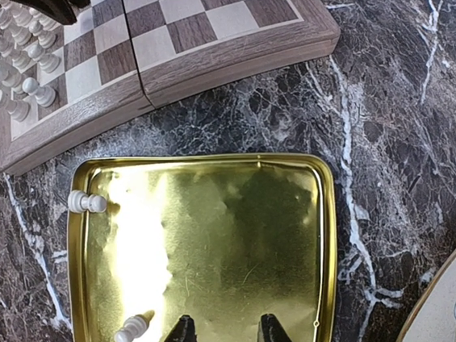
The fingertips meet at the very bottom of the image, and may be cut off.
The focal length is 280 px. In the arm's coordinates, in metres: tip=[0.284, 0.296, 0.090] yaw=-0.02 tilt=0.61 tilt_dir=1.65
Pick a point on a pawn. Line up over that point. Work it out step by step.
Pawn: at (43, 93)
Where the gripper would land: (235, 287)
Gap right in the image ≈ -0.137 m
Gap up in the image ≈ 0.130 m
Image right, in the arm's axes = (cos(yaw), sin(yaw)) = (cos(-0.02), sin(-0.02)) = (1.000, -0.020)
Image up, in the arm's axes = (-sin(yaw), cos(yaw)) = (0.020, 1.000)
Move = gap right × image right + gap up × image up = -0.137 × (1.000, -0.020) + 0.130 × (0.020, 1.000) = (-0.134, 0.133) m
Goal = tip + move = (0.284, 0.296) + (-0.134, 0.133) = (0.150, 0.429) m
Length of the move = √((-0.134)² + 0.133²) = 0.189 m
Lined up before moving (within 0.02 m)? 0.189 ≥ 0.02, so no
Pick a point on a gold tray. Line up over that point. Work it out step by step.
Gold tray: at (221, 240)
Where the gripper would land: (235, 287)
Gap right in the image ≈ -0.009 m
Gap up in the image ≈ 0.031 m
Image right, in the arm's axes = (cos(yaw), sin(yaw)) = (cos(-0.02), sin(-0.02)) = (1.000, -0.020)
Image up, in the arm's axes = (-sin(yaw), cos(yaw)) = (0.020, 1.000)
Move = gap right × image right + gap up × image up = -0.009 × (1.000, -0.020) + 0.031 × (0.020, 1.000) = (-0.008, 0.031) m
Goal = tip + move = (0.284, 0.296) + (-0.008, 0.031) = (0.276, 0.327) m
Length of the move = √((-0.008)² + 0.031²) = 0.032 m
Lined up before moving (within 0.02 m)? 0.032 ≥ 0.02, so no
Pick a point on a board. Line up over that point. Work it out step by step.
Board: at (139, 52)
Where the gripper would land: (235, 287)
Gap right in the image ≈ -0.064 m
Gap up in the image ≈ 0.157 m
Image right, in the arm's axes = (cos(yaw), sin(yaw)) = (cos(-0.02), sin(-0.02)) = (1.000, -0.020)
Image up, in the arm's axes = (-sin(yaw), cos(yaw)) = (0.020, 1.000)
Move = gap right × image right + gap up × image up = -0.064 × (1.000, -0.020) + 0.157 × (0.020, 1.000) = (-0.061, 0.158) m
Goal = tip + move = (0.284, 0.296) + (-0.061, 0.158) = (0.223, 0.454) m
Length of the move = √((-0.061)² + 0.158²) = 0.169 m
Lined up before moving (within 0.02 m)? 0.169 ≥ 0.02, so no
